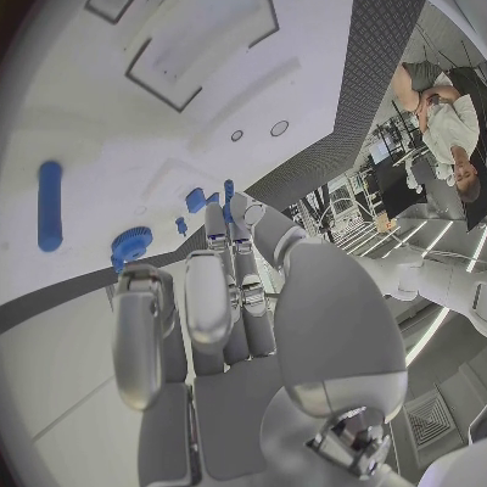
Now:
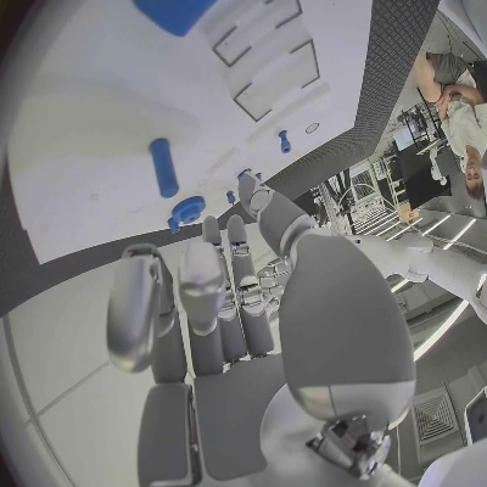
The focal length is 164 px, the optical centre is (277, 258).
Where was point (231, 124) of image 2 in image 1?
[153, 125]
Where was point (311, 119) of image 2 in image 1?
[275, 117]
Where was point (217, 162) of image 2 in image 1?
[150, 182]
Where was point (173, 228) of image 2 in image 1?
[116, 266]
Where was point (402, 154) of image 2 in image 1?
[378, 166]
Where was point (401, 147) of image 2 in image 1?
[377, 161]
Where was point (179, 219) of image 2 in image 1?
[121, 256]
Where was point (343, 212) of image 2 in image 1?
[323, 229]
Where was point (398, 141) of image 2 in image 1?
[374, 155]
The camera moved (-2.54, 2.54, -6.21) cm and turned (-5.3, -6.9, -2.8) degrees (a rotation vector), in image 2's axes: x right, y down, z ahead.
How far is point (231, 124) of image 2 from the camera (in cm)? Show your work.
Match in image 1: (153, 125)
Lens distortion: too large to triangulate
Depth ≈ 14.5 cm
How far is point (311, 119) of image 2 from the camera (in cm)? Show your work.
Match in image 1: (275, 117)
Lens distortion: too large to triangulate
Depth ≈ 19.2 cm
